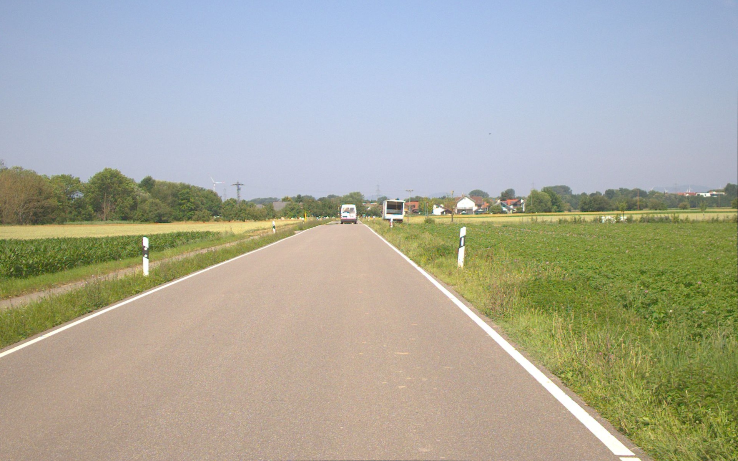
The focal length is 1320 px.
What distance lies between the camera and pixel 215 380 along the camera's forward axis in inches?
458

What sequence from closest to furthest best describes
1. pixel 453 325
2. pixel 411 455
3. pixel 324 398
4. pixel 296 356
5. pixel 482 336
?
1. pixel 411 455
2. pixel 324 398
3. pixel 296 356
4. pixel 482 336
5. pixel 453 325

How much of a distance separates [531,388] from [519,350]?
2.86 metres

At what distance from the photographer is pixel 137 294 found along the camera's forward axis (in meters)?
23.9

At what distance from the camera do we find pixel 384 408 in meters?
9.89

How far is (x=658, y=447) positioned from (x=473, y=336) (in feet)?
23.0

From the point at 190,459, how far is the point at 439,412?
7.89 ft

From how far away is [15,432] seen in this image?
366 inches

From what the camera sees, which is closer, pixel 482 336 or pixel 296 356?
pixel 296 356

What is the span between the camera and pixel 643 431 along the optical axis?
877cm

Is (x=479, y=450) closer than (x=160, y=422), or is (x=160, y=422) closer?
(x=479, y=450)

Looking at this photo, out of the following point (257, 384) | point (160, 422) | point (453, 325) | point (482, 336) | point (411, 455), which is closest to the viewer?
point (411, 455)

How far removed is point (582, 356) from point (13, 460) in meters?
5.77

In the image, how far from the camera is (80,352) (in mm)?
14546

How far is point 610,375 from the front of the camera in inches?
420

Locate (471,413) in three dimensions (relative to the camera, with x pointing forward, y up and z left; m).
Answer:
(9.67, -1.37, -0.77)

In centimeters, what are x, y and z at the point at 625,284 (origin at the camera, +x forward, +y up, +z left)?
(2119, -93, -417)

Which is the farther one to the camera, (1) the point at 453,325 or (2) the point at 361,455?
(1) the point at 453,325

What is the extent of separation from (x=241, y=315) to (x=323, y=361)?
19.1 feet

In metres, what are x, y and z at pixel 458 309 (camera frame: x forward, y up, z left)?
(19.07, -1.20, -1.33)

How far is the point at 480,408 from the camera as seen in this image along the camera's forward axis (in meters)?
9.93

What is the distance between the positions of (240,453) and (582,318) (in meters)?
7.94

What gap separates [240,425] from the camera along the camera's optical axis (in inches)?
355
